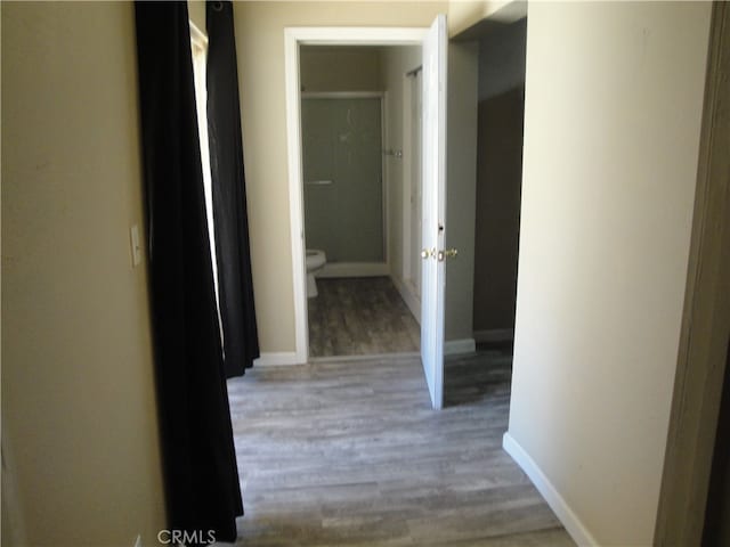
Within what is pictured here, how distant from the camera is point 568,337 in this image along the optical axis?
2121 millimetres

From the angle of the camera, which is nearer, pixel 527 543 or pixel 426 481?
pixel 527 543

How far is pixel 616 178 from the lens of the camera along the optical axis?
5.82ft

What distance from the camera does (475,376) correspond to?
140 inches

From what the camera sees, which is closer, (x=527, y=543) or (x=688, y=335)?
(x=688, y=335)

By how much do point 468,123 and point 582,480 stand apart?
2.37 m

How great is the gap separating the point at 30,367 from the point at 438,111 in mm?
2271

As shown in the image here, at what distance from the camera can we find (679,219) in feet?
4.86

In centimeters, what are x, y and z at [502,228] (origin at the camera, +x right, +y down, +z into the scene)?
(98, -32, 404)

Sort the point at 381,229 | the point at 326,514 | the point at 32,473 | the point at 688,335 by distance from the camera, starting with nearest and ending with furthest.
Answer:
the point at 32,473 < the point at 688,335 < the point at 326,514 < the point at 381,229

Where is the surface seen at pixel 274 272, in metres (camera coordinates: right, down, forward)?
(-0.59, 0.00, 3.66)

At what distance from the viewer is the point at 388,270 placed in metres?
6.21

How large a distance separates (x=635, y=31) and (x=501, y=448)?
190 centimetres

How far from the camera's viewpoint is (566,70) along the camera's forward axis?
6.73 feet

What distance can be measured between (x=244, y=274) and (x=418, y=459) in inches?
61.4

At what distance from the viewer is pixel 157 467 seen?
1.83 metres

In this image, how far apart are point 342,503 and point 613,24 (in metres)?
2.01

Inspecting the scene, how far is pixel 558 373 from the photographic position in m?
2.22

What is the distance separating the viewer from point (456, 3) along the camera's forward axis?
133 inches

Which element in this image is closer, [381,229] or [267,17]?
[267,17]

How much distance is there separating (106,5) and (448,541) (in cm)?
205

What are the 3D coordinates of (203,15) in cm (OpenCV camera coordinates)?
(-91, -145, 316)

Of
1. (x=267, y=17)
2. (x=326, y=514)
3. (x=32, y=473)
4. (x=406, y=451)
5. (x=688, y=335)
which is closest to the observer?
(x=32, y=473)
